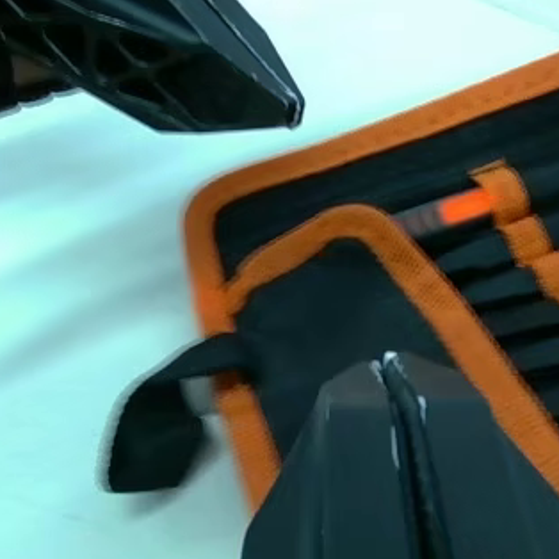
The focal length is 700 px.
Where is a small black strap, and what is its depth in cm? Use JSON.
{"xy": [159, 435], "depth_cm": 16.4}
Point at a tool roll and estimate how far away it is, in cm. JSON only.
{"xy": [550, 232], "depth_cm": 19.0}
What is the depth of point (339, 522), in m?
0.061
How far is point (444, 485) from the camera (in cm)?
6.5
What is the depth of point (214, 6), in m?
0.128
